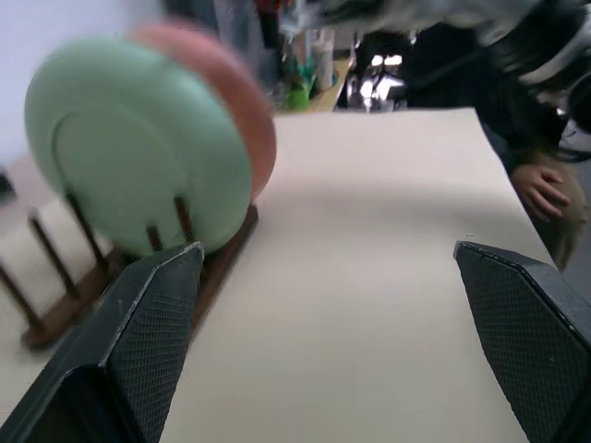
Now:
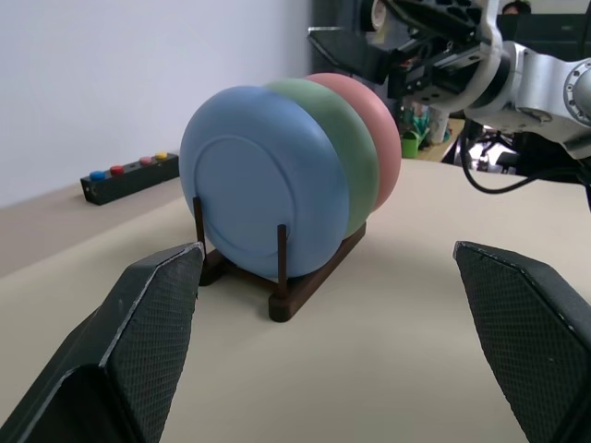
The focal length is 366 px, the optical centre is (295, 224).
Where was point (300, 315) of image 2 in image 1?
[194, 357]
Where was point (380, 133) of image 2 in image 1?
[245, 94]
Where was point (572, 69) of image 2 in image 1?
out of view
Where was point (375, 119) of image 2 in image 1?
[233, 77]
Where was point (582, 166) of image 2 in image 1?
[484, 93]
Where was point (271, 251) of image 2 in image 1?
hidden
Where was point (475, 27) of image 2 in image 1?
out of view
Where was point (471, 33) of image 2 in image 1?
out of view
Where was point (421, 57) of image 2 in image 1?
out of view
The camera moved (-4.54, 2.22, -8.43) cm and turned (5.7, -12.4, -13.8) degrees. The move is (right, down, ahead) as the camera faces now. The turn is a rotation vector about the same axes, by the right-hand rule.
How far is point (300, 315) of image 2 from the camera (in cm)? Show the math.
Same point in image 1: (194, 357)
Lens distortion: small
With the camera's turn undone = (194, 357) rotated by (-5.7, 12.4, 13.8) degrees = (240, 374)
Shift in x = 240 - 300 = -60 px
Pixels from centre = 240 - 295 = -55 px
Depth = (focal length * move right - pixels from centre * move ahead) / shift = (366 * (-4.54) - (-55) * (-8.43)) / (-60) = (-1661.64 - 463.65) / (-60) = -2125.29 / (-60) = 35.4 cm
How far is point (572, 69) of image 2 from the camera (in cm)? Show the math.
Same point in image 1: out of view, so can't triangulate
Depth by eye ≈ 27.7 cm
